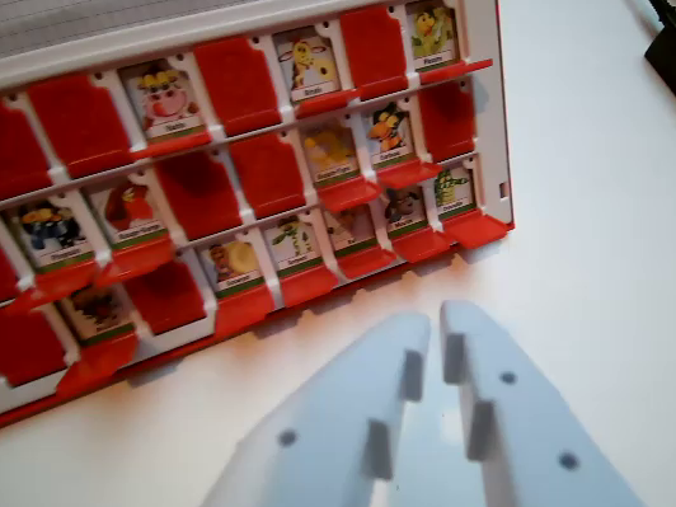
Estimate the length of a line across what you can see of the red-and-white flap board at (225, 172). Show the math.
Physical span ≈ 12.7 cm
Opposite edges: (174, 20), (273, 313)
Span in the image = √((273 − 174)² + (313 − 20)²) = 309 px
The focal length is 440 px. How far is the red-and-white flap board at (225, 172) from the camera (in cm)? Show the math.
Distance from the camera = focal length × physical span / span in the image = 440 × 12.7 / 309 = 18.1 cm
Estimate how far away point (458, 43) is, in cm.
21.8
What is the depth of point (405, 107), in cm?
21.7
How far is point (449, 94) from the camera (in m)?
0.220
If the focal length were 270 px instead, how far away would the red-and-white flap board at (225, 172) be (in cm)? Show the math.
Distance from the camera = focal length × physical span / span in the image = 270 × 12.7 / 309 = 11.1 cm
